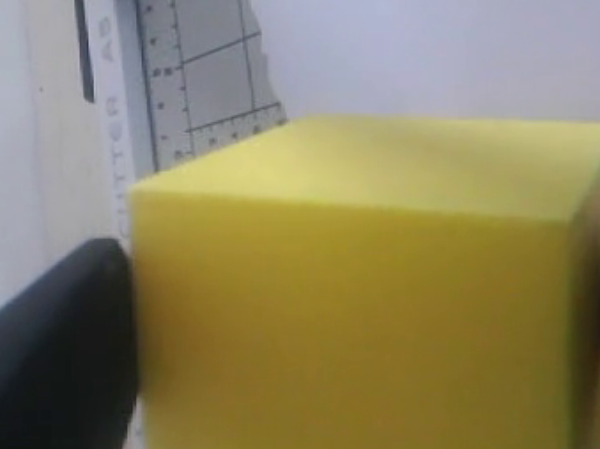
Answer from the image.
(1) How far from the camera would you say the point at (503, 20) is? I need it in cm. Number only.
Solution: 16.9
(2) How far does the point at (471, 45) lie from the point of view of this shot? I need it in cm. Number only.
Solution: 17.5
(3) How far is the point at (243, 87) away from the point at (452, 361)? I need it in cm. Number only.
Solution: 14.8
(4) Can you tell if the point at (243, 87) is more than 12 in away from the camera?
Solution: no
